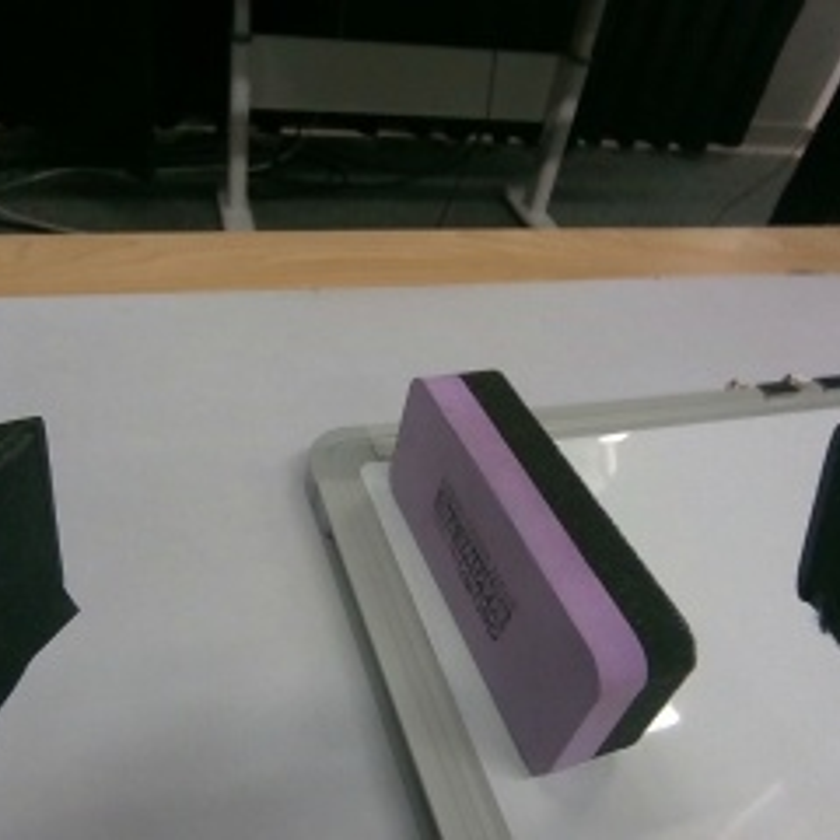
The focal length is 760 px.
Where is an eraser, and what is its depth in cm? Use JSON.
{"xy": [572, 621], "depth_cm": 17.0}
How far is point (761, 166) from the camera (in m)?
2.561
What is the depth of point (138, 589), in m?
0.232
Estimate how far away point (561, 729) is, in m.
0.179
